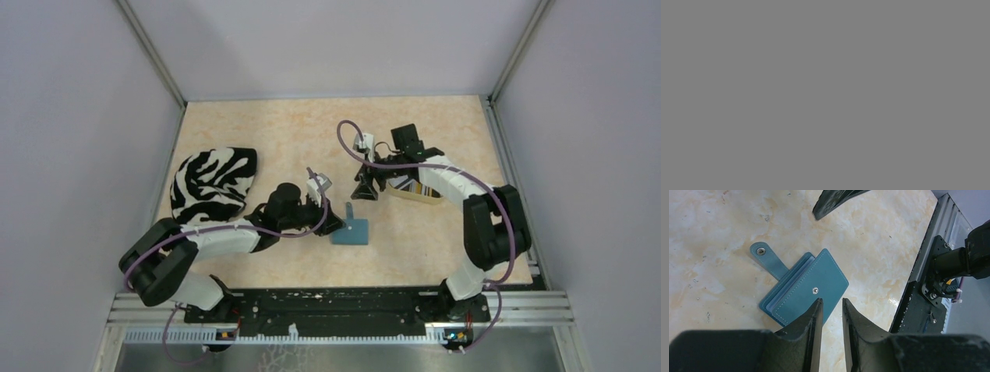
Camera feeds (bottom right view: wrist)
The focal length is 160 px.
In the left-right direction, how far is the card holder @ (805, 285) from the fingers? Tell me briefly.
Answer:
About 0.030 meters to the left.
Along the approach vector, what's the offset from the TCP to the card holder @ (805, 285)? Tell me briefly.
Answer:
Approx. 0.037 meters.
